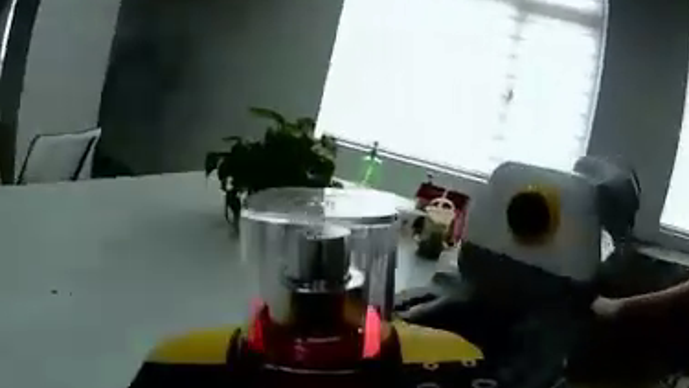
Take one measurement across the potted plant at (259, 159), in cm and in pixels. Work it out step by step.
True size ≈ 31.2 cm
Endpoints: (217, 178), (315, 136)
Size in the image = √((315 - 217)² + (178 - 136)²) = 107 px
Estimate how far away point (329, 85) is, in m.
2.74
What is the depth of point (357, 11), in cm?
265.4
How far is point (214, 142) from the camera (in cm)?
305.8
